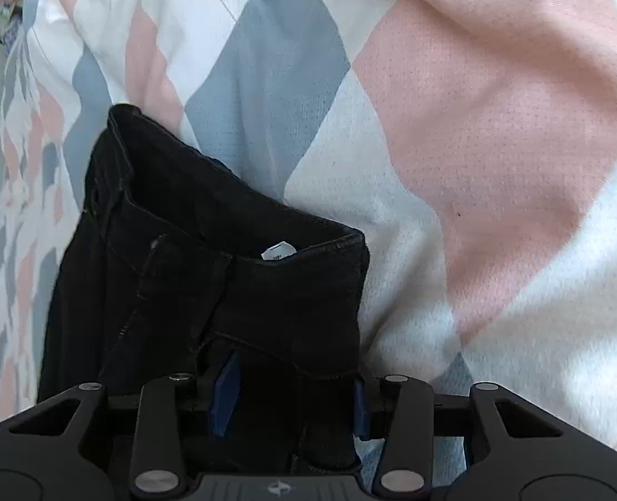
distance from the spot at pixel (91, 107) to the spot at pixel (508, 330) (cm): 42
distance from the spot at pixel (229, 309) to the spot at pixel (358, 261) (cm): 5
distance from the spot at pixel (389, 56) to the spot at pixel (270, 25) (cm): 10
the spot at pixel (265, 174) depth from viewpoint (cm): 20
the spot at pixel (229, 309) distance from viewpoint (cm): 14
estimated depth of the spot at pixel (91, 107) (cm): 37
